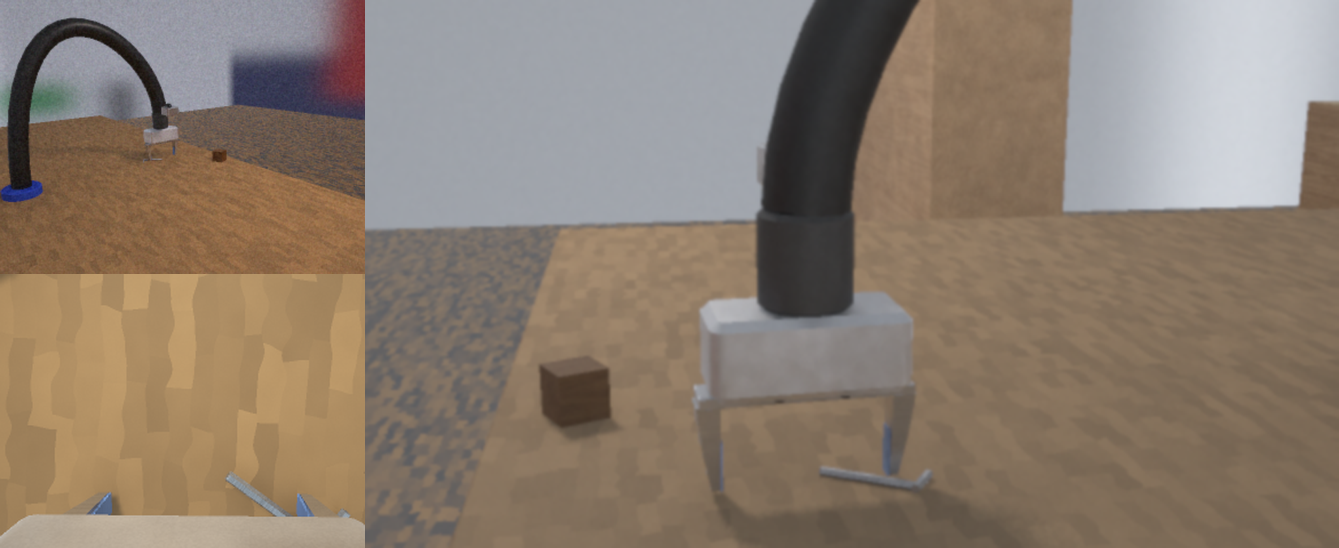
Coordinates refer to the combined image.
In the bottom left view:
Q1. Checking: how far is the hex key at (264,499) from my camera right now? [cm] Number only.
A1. 14.9

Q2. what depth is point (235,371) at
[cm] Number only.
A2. 14.5

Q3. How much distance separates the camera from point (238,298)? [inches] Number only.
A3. 5.5

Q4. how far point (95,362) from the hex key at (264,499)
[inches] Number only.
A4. 4.1

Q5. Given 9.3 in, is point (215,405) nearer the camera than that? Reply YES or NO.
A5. YES

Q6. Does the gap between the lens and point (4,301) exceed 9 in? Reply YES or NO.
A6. NO

